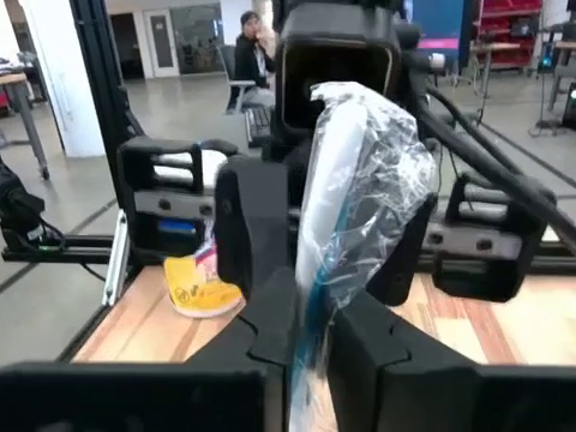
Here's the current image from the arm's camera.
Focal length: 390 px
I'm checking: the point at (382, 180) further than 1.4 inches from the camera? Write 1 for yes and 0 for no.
1
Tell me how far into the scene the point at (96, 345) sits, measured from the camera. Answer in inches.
19.3 inches
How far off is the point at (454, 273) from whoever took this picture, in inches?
7.1 inches
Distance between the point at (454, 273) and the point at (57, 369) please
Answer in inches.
6.9 inches
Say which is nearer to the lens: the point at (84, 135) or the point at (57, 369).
The point at (57, 369)
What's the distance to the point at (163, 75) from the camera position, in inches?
203.1 inches
